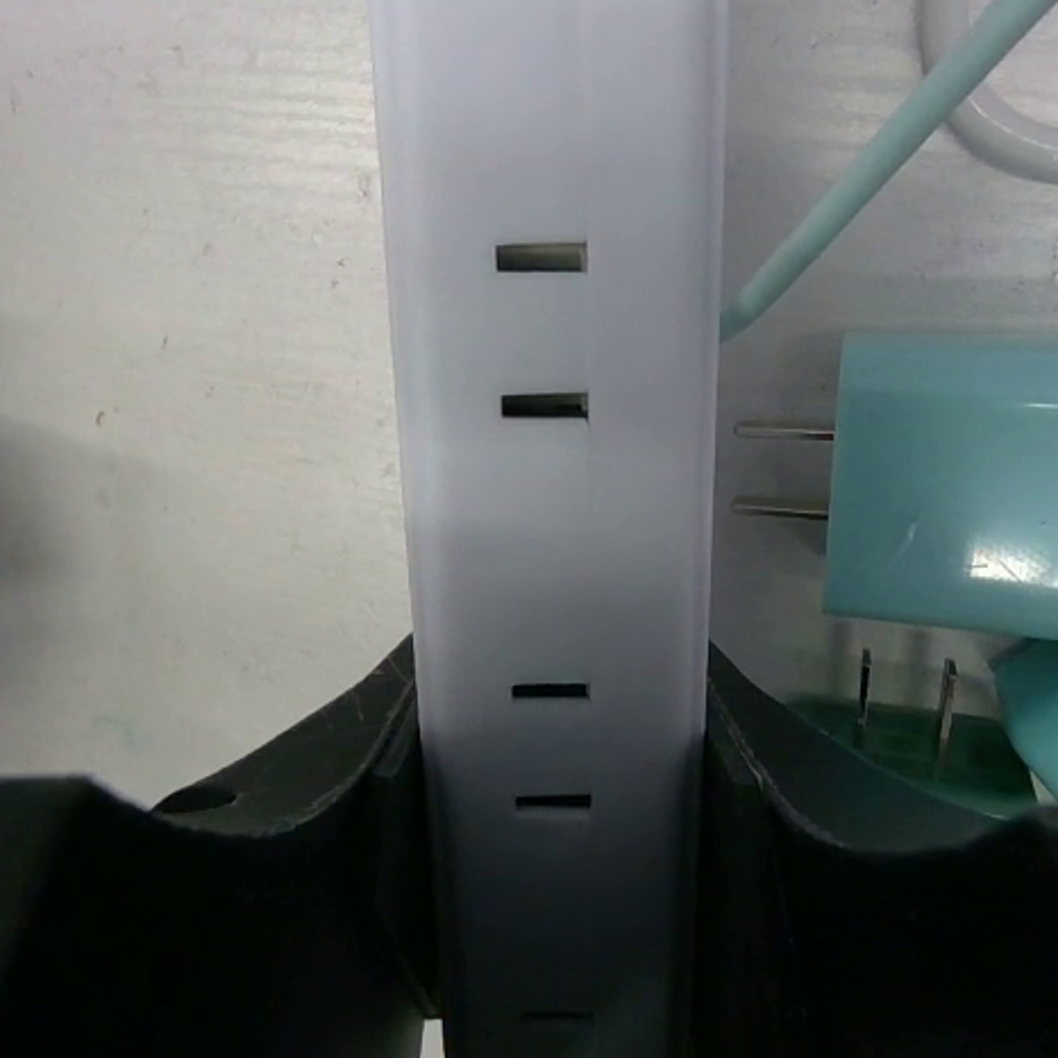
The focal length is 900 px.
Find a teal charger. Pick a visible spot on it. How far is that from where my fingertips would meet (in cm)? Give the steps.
Where the fingertips would meet: pixel (563, 635), depth ≈ 14.9 cm
Teal charger: pixel (1000, 468), depth ≈ 11.8 cm
Ahead = object depth - fingertip depth = 11.8 - 14.9 = -3.1 cm
Right of the fingertips ≈ 5.8 cm
Down from the fingertips ≈ -2.6 cm
Straight-line distance = √(ahead² + right² + down²) = √((-3.1)² + 5.8² + (-2.6)²) = 7.1 cm
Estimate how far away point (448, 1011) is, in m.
0.10
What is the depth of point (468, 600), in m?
0.08
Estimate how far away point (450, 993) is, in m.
0.10
